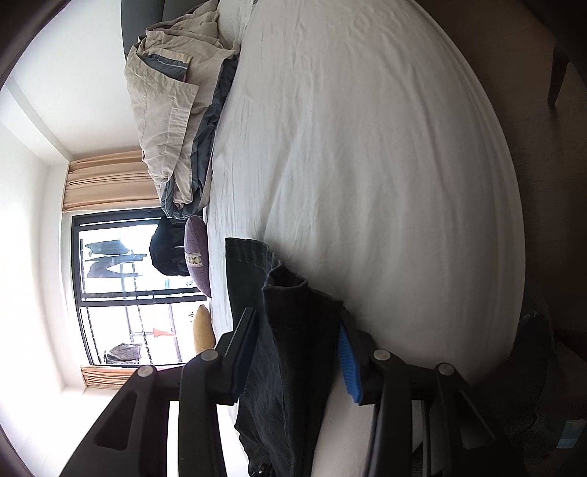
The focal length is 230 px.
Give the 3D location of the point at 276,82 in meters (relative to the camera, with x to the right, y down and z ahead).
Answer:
(-0.019, -0.184, 0.195)

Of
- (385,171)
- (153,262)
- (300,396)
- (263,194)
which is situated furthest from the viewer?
(153,262)

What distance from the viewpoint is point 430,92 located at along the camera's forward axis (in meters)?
0.066

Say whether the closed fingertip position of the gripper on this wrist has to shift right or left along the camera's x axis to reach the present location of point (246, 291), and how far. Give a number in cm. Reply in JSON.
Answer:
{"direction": "left", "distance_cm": 5.2}

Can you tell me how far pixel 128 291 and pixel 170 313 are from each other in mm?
1126

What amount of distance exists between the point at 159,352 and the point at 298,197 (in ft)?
13.834

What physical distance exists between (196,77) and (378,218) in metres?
0.744

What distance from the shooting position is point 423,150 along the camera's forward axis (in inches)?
2.99

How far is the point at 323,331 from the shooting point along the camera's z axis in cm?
11.8

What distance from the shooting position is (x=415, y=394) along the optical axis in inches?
2.42

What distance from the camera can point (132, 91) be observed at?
0.552 metres

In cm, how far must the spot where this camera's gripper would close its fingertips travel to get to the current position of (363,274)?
4.6

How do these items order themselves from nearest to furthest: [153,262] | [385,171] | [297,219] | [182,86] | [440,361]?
[440,361]
[385,171]
[297,219]
[182,86]
[153,262]

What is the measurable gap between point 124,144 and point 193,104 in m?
2.360

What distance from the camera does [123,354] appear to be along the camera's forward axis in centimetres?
276.7

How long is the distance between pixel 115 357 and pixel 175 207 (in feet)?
11.549

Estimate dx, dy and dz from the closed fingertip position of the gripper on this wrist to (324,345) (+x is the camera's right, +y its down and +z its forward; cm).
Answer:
(1.6, 1.6, -1.0)

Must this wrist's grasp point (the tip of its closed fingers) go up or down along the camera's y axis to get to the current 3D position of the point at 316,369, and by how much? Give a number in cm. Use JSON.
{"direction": "down", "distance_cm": 3.5}

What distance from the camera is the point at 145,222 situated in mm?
2468

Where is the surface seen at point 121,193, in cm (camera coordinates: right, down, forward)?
(-205.2, -70.1, 205.0)

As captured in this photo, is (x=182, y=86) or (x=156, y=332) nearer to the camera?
(x=182, y=86)

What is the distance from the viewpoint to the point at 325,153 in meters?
0.133

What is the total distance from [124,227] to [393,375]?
326.5 centimetres

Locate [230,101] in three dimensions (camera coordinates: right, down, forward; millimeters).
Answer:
(-178, -424, 514)

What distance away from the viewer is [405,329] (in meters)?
0.088

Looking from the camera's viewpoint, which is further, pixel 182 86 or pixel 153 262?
pixel 153 262
